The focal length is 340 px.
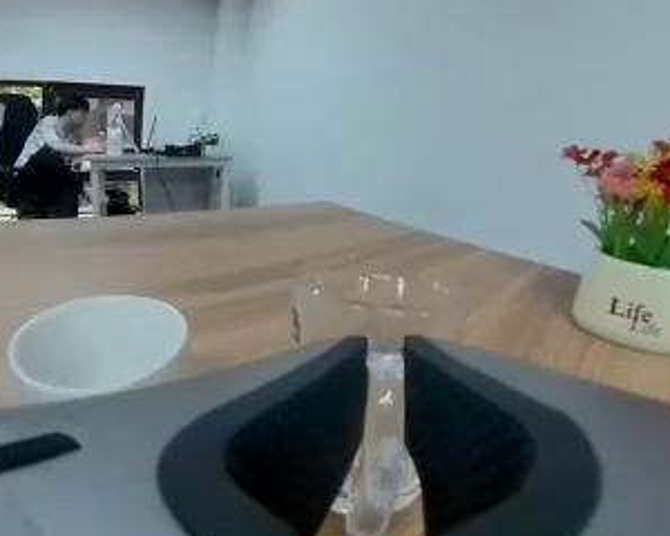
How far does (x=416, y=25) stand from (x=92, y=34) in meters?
2.979

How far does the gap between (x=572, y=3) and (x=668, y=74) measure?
1.104ft

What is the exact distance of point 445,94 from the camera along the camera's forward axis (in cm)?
103.6

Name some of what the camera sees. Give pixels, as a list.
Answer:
- clear glass cup (374, 313)

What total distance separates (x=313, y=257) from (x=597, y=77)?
0.855 metres

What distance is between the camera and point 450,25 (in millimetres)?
930

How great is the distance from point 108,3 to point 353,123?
2750mm

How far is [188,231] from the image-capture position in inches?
22.48

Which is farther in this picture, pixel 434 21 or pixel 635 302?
pixel 434 21

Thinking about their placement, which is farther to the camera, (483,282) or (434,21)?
(434,21)

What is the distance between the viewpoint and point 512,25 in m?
0.753

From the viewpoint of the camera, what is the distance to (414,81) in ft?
3.720

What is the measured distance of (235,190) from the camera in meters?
2.970

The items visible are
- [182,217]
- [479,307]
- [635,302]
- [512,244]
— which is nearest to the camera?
[635,302]

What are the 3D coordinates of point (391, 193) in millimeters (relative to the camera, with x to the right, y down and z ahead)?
(239, -310, 1381)

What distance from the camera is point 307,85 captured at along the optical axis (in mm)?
1783

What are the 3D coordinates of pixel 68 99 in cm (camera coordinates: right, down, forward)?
(-222.1, -119.2, 216.4)

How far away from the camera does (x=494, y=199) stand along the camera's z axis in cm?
98.8
